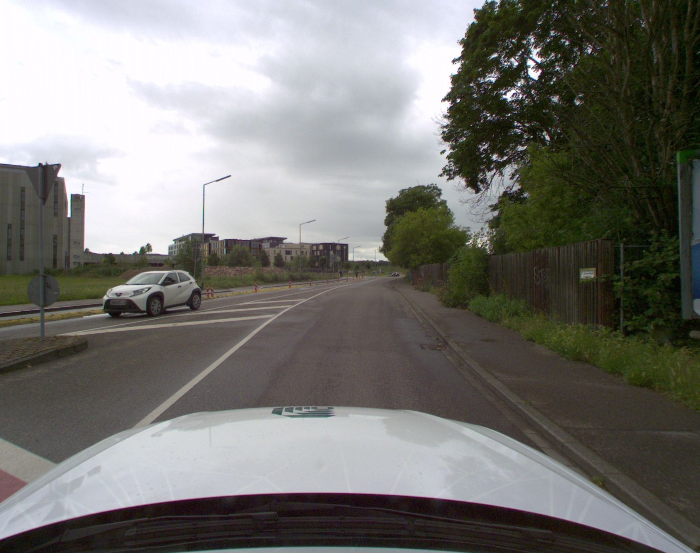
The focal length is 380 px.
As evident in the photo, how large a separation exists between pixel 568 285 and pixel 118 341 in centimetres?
956

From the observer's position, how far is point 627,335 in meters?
7.27

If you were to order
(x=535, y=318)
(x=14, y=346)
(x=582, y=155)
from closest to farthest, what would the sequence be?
(x=14, y=346) → (x=582, y=155) → (x=535, y=318)

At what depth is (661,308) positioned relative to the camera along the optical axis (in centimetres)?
725

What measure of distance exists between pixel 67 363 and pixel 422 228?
4071 centimetres

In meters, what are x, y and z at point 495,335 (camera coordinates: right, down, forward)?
(3.22, 1.30, 9.22)

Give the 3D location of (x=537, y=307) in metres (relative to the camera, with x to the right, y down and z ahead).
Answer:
(4.81, 0.77, 10.78)

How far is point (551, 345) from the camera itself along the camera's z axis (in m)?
7.57

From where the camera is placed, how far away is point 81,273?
234 feet

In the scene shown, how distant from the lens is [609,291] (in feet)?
25.2

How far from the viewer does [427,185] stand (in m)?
62.6

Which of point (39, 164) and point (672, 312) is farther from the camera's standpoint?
point (672, 312)

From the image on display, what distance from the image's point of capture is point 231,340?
7.81 m

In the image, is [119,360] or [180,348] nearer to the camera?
[119,360]

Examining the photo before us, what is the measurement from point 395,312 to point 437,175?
1444 cm

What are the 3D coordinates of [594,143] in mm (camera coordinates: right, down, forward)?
(4873, -2671, 8381)

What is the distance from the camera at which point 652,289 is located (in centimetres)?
718

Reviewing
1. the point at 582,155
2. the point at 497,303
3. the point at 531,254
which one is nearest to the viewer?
the point at 582,155

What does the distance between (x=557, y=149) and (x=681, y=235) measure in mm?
2593

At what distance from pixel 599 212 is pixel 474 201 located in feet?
63.0

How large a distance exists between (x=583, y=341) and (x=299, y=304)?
37.6 ft

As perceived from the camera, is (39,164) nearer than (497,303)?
Yes

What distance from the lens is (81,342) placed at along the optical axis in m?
6.23
